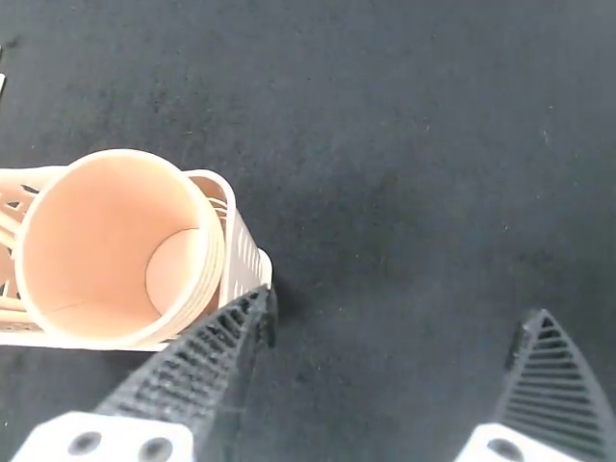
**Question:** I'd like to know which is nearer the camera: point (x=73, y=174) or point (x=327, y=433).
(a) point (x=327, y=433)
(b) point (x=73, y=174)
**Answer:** b

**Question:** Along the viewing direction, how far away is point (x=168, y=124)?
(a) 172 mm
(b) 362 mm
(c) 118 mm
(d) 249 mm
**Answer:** b

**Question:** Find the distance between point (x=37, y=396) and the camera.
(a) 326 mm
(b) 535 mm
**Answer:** a

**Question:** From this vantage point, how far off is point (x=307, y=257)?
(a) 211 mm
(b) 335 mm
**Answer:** b

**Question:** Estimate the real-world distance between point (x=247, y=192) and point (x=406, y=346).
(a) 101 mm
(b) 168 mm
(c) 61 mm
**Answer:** b

